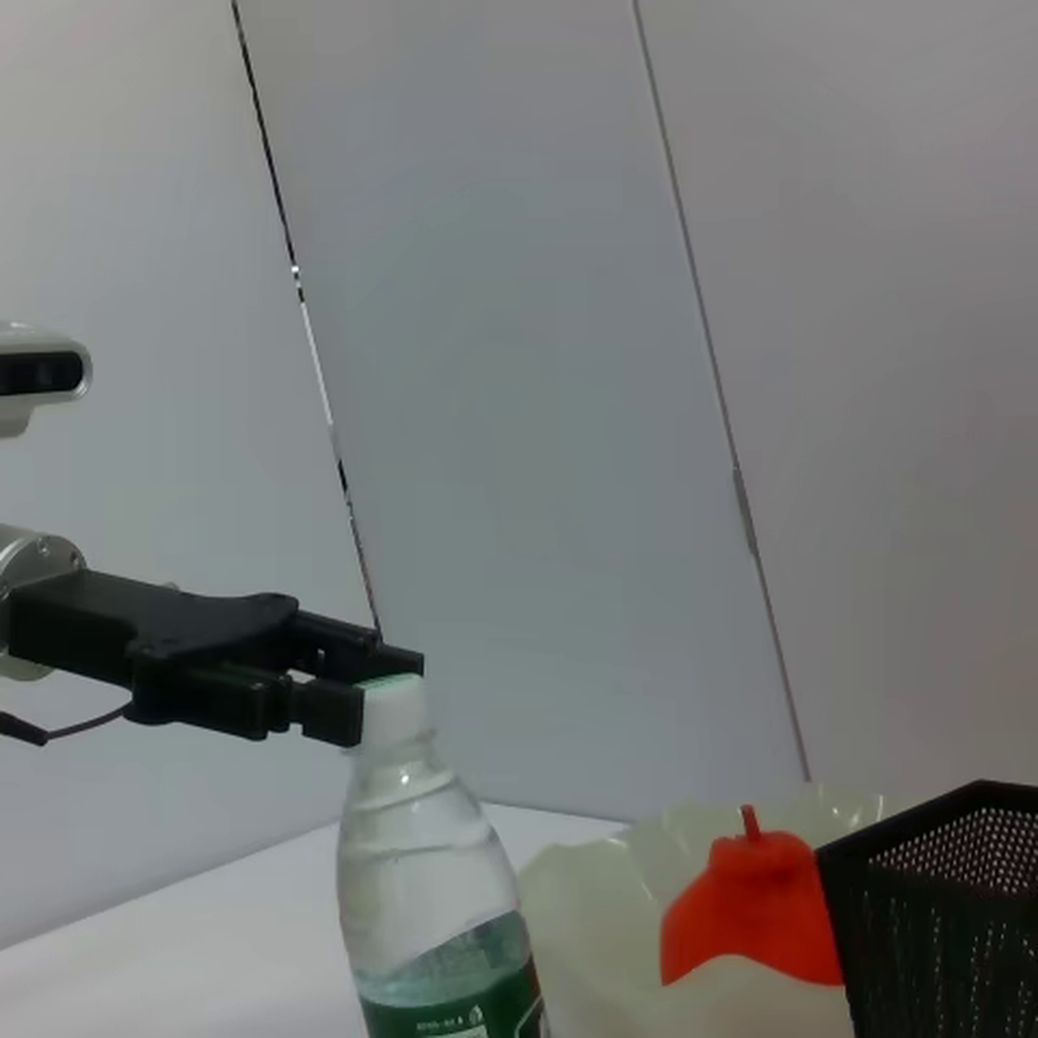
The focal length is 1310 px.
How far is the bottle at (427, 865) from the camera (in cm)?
45.0
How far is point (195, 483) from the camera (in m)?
1.018
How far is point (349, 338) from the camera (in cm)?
102.7
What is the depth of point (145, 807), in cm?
97.7
